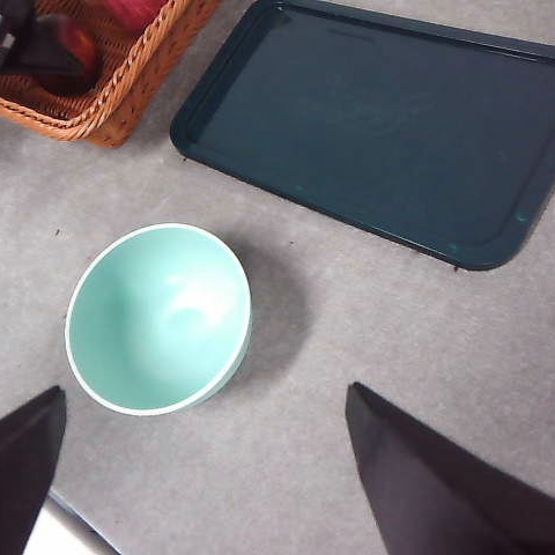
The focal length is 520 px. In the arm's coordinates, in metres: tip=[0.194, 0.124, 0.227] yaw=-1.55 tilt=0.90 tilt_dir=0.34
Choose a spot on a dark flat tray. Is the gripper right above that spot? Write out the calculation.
Dark flat tray: at (383, 127)
Going straight down, the gripper lands at: (339, 483)
Offset right in the image ≈ 0.058 m
Offset up in the image ≈ 0.229 m
Image right, in the arm's axes = (cos(yaw), sin(yaw)) = (cos(-1.55), sin(-1.55)) = (0.021, -1.000)
Image up, in the arm's axes = (-sin(yaw), cos(yaw)) = (1.000, 0.021)
Move = offset right × image right + offset up × image up = 0.058 × (0.021, -1.000) + 0.229 × (1.000, 0.021) = (0.230, -0.053) m
Goal = tip + move = (0.194, 0.124) + (0.230, -0.053) = (0.424, 0.071) m
Length of the move = √(0.230² + (-0.053)²) = 0.236 m
Lined up (within 0.02 m)? 0.236 ≥ 0.02, so no
